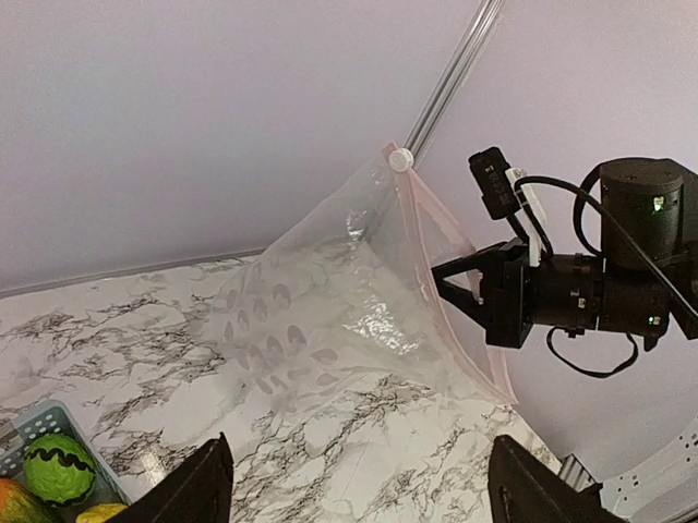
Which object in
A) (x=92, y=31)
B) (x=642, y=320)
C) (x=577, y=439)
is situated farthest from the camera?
(x=577, y=439)

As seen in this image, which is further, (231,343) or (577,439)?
(577,439)

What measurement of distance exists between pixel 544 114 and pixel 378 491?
2.288 ft

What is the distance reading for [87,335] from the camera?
0.427m

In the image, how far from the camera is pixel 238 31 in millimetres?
410

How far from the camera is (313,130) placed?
24.44 inches

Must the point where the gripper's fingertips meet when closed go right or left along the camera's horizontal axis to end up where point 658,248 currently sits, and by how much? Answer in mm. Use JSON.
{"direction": "right", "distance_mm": 182}

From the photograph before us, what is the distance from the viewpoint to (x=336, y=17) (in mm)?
478

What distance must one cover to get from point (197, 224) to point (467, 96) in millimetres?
600

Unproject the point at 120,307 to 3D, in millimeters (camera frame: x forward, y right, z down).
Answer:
(486, -362, 60)

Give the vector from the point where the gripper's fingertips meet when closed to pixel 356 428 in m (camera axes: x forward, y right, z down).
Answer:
(0.422, -0.001, 0.186)

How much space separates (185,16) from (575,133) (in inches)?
25.54

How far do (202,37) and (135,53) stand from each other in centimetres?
9.0

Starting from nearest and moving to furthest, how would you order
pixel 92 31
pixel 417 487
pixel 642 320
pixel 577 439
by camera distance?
pixel 642 320 < pixel 92 31 < pixel 417 487 < pixel 577 439

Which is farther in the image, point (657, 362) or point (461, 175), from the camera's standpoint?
point (461, 175)

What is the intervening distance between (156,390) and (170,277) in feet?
0.717

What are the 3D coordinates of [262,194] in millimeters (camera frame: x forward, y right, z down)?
(657, -173, -137)

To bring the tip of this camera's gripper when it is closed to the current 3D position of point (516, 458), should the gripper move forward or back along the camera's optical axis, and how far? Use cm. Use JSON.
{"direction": "back", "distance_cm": 1.7}

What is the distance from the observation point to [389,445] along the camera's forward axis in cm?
51.2

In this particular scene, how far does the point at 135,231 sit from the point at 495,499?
1.999ft

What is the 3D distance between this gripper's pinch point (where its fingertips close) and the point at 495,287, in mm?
193

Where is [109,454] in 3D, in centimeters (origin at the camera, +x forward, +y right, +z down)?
(33.1, -29.2, 22.1)

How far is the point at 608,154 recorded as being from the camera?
520 mm

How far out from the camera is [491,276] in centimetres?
26.0

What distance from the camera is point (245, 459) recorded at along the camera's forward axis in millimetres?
411

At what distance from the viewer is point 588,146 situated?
544 mm

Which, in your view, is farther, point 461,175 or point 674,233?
point 461,175
